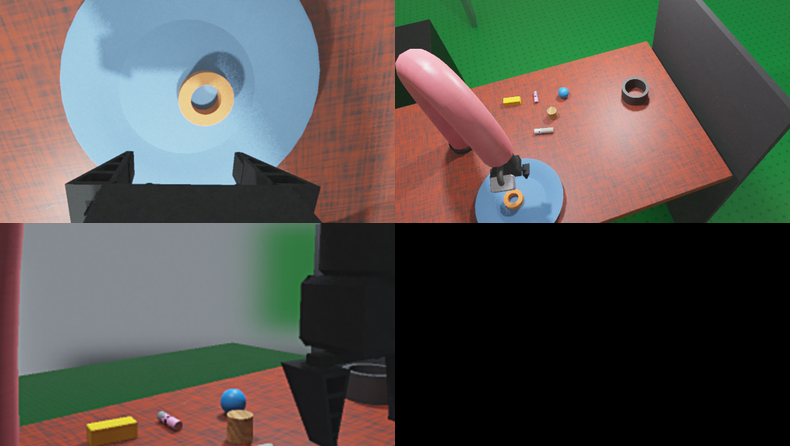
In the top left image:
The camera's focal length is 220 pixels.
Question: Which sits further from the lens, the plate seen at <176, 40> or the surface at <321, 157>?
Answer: the surface at <321, 157>

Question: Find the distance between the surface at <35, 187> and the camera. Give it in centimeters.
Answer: 26.0 cm

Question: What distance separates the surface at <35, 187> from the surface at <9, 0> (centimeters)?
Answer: 22.5 cm

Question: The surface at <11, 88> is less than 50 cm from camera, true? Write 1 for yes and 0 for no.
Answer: 1

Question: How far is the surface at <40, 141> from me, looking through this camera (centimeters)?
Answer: 24.4 cm

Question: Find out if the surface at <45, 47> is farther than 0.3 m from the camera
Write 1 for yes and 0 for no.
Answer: 0

